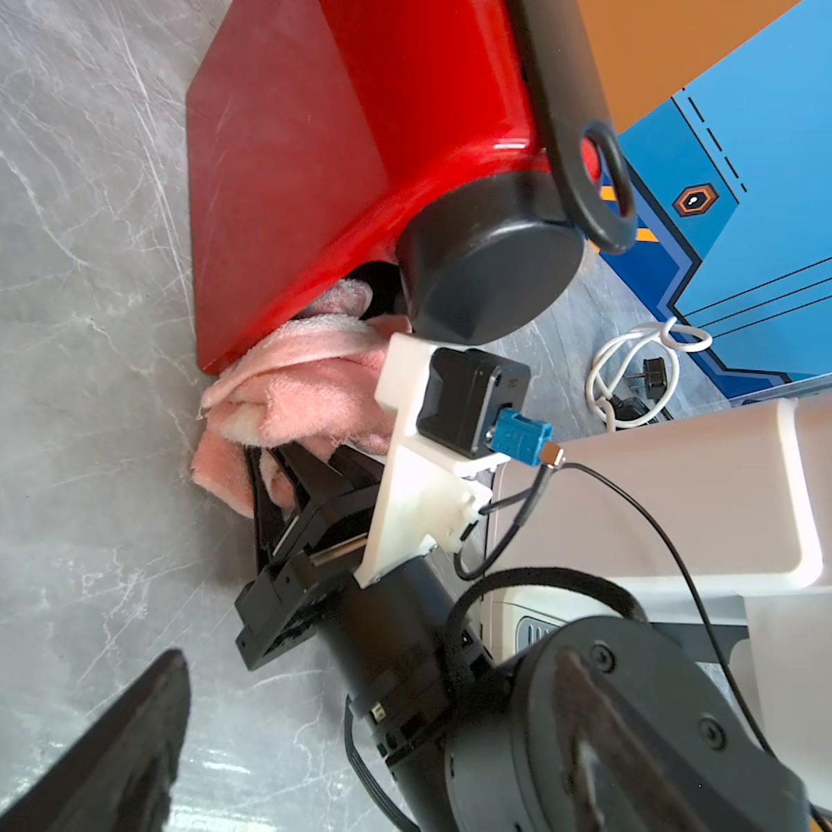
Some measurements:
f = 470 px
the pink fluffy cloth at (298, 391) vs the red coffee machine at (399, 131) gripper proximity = The pink fluffy cloth
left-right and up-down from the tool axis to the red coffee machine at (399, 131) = Right 0.8 cm / up 9.5 cm
